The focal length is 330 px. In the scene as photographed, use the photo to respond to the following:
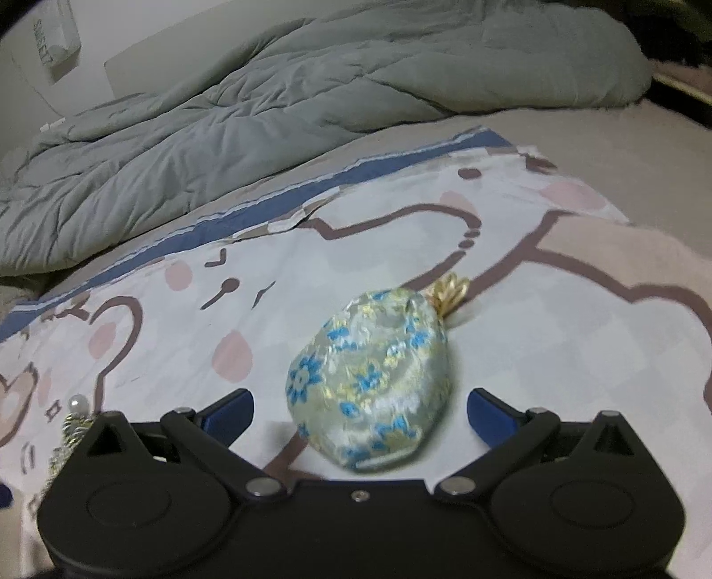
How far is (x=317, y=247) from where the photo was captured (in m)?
0.262

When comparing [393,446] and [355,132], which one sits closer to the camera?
[393,446]

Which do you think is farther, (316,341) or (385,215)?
(385,215)

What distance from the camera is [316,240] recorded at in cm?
26.8

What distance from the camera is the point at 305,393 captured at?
159 mm

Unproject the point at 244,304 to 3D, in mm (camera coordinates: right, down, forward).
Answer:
(-90, -3, 239)

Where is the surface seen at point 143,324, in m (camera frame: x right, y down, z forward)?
(-0.195, 0.013, 0.249)

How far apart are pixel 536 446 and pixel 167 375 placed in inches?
9.16

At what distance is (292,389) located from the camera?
0.549 feet

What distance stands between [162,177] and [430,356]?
19.48 inches

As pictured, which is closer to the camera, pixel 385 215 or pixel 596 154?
pixel 385 215

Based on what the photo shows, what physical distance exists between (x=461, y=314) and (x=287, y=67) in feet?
1.855

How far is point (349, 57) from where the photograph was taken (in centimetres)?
44.3

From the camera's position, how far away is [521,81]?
1.468 ft

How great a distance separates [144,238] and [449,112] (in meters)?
0.539

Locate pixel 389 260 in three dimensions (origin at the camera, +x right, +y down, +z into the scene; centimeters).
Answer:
(1.9, -3.5, 23.7)

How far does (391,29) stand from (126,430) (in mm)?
828

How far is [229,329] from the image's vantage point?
22.5 centimetres

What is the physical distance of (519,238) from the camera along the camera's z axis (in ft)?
0.707

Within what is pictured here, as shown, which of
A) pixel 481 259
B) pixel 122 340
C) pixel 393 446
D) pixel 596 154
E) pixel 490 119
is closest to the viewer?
pixel 393 446

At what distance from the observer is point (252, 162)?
441mm

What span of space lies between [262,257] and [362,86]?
357 millimetres

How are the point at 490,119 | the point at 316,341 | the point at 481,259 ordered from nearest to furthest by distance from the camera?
the point at 316,341 < the point at 481,259 < the point at 490,119
